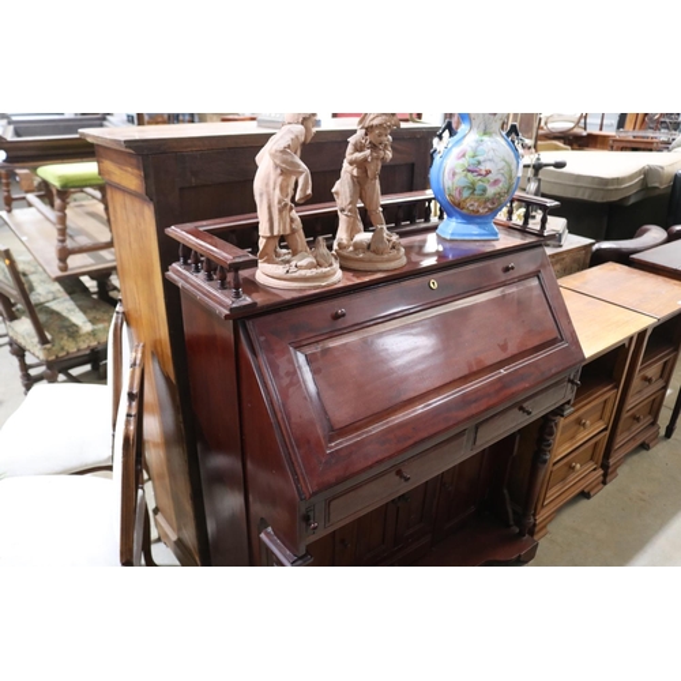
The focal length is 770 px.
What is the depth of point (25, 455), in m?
2.420
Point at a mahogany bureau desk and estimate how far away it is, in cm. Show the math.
Pixel: (375, 401)
Opposite edges: (199, 429), (579, 368)
Size in pixels = √((579 - 199)² + (429 - 368)²) = 385 px
Actual size ≈ 96.9 cm
Depth = focal length · actual size / size in pixels = 770 · 96.9 / 385 = 193.8 cm
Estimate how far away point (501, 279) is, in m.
2.180
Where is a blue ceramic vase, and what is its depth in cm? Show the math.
Pixel: (474, 177)
Opposite edges: (462, 239), (486, 113)
Size in pixels = √((486 - 462)² + (239 - 113)²) = 128 px
Actual size ≈ 35.2 cm
Depth = focal length · actual size / size in pixels = 770 · 35.2 / 128 = 211.8 cm
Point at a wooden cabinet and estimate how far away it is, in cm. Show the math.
Pixel: (150, 303)
Opposite edges: (162, 535), (232, 123)
Size in pixels = √((232 - 162)² + (535 - 123)²) = 418 px
Actual size ≈ 114.6 cm
Depth = focal length · actual size / size in pixels = 770 · 114.6 / 418 = 211.1 cm
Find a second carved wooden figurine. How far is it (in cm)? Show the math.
Pixel: (283, 213)
Opposite edges: (285, 116), (294, 288)
Size in pixels = √((294 - 285)² + (288 - 116)²) = 172 px
Actual size ≈ 39.3 cm
Depth = focal length · actual size / size in pixels = 770 · 39.3 / 172 = 175.9 cm
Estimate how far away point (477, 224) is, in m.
2.198
